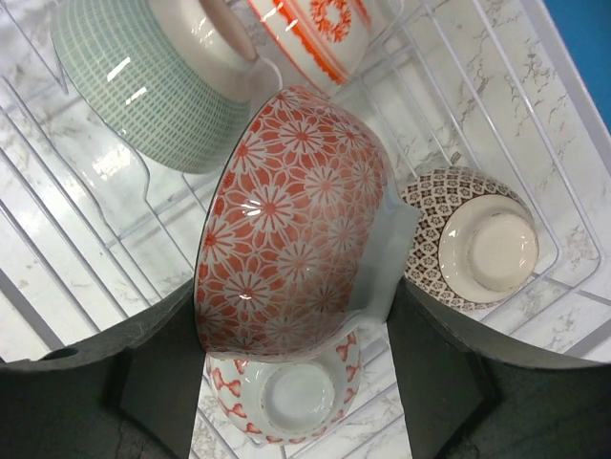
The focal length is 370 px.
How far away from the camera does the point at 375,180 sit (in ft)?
0.398

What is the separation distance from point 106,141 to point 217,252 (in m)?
0.223

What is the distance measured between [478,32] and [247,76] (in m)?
0.224

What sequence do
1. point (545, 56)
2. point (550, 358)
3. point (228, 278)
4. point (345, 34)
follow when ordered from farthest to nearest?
point (545, 56)
point (345, 34)
point (228, 278)
point (550, 358)

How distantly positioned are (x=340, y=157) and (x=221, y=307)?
5.8 centimetres

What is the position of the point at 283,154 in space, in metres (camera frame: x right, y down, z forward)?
(-0.006, -0.022, 0.111)

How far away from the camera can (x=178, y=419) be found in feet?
0.334

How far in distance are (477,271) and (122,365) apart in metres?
0.226

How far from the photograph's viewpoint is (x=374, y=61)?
300 millimetres

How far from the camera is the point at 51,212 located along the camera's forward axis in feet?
0.909

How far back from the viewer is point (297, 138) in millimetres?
114

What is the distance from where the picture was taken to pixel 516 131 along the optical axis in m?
0.321

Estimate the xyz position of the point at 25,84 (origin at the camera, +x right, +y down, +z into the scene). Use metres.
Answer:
(-0.202, -0.105, 0.268)

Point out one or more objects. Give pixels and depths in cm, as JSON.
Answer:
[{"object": "red flower-patterned ceramic bowl", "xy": [292, 229], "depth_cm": 10.8}, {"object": "flowered bowl", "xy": [249, 206], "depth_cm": 10.6}]

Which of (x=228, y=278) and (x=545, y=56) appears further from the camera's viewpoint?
(x=545, y=56)

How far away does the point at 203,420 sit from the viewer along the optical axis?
0.996ft

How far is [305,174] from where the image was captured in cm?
11.1
